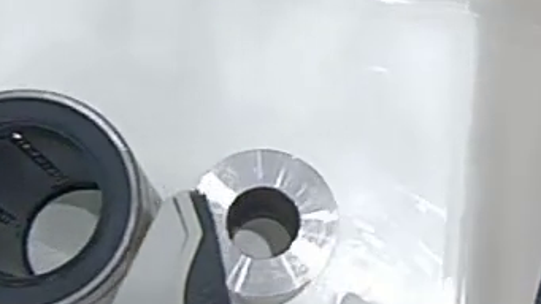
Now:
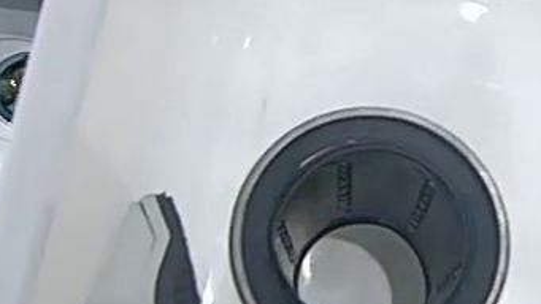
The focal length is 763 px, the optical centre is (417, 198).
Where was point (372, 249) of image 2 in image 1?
[77, 204]
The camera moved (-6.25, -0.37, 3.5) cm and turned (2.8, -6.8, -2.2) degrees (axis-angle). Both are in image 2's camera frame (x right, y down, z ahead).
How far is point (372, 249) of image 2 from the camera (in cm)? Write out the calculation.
In image 1: (77, 204)
Lens distortion: small
Without the rotation = (77, 204) rotated by (-2.8, 6.8, 2.2) degrees = (180, 229)
Shift in x = 180 - 372 = -192 px
Pixels from centre = 180 - 417 = -237 px
Depth = (focal length * move right - pixels from centre * move ahead) / shift = (763 * (-6.25) - (-237) * 3.5) / (-192) = (-4768.75 - (-829.5)) / (-192) = -3939.25 / (-192) = 20.5 cm
